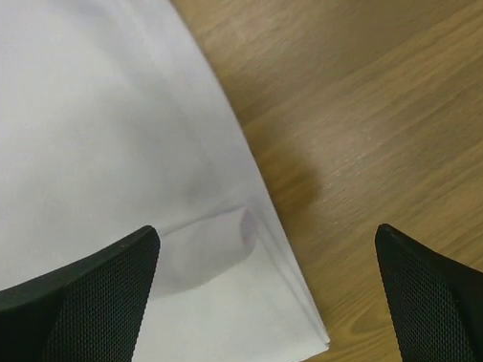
Only counting the approach direction, the cloth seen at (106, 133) is forward of the fingertip plane by 0.041 m.
In the photo, the cloth is found to the left of the gripper.
